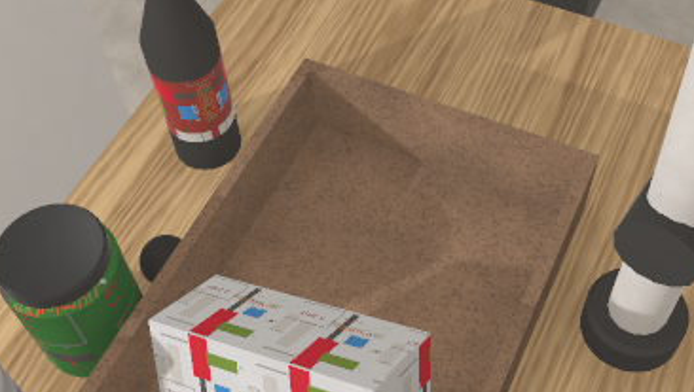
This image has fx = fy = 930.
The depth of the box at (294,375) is 55.4 cm.
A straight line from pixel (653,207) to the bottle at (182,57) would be 36.4 cm long.
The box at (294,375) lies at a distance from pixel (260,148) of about 25.0 cm.
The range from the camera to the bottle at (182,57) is 71.7 cm.
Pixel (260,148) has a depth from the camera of 75.3 cm.
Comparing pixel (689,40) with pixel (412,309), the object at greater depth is pixel (689,40).
